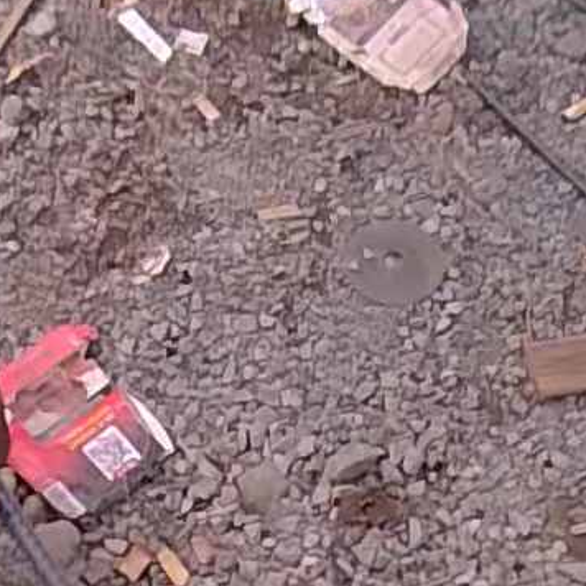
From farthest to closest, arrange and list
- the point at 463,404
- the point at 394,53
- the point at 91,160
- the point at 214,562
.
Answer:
the point at 394,53
the point at 91,160
the point at 463,404
the point at 214,562

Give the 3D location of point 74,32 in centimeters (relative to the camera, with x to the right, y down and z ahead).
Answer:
(-16.1, -19.2, 69.3)

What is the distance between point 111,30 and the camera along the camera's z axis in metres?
0.706

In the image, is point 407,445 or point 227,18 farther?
point 227,18

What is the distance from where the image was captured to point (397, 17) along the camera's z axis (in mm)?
748

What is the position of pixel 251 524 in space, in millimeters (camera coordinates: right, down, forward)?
(-24, 132, 529)

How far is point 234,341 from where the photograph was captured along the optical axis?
0.587 metres

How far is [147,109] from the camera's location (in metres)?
0.680

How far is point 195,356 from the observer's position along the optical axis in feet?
1.910

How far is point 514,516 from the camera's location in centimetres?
54.0

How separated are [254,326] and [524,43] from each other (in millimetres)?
344

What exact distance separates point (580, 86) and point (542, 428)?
29.9cm

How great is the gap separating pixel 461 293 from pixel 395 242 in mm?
57

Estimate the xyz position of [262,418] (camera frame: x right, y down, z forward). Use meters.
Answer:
(-0.018, 0.076, 0.559)

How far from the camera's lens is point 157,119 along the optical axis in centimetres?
67.9

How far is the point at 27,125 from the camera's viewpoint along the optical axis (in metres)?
0.658

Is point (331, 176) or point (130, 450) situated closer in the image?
point (130, 450)

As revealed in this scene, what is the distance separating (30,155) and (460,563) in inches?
15.53

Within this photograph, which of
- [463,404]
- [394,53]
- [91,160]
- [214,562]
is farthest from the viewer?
[394,53]

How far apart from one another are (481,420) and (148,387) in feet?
0.671

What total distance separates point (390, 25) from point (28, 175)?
0.308m

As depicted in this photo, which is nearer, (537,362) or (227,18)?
(537,362)

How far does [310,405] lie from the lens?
1.865 ft
